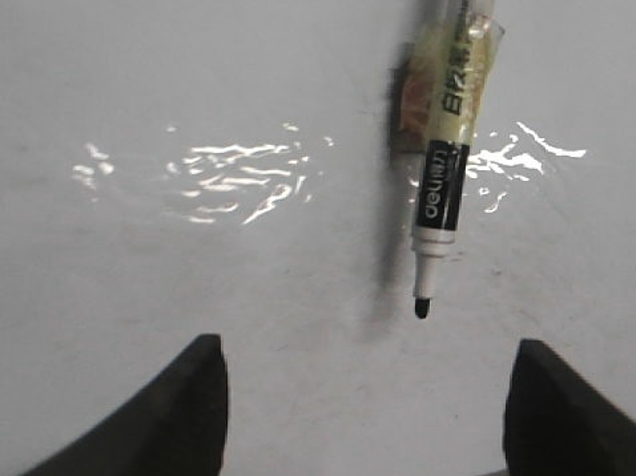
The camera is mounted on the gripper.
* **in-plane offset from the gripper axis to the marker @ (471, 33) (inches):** right by 1.3, up by 1.8
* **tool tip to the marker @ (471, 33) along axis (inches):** 4.7
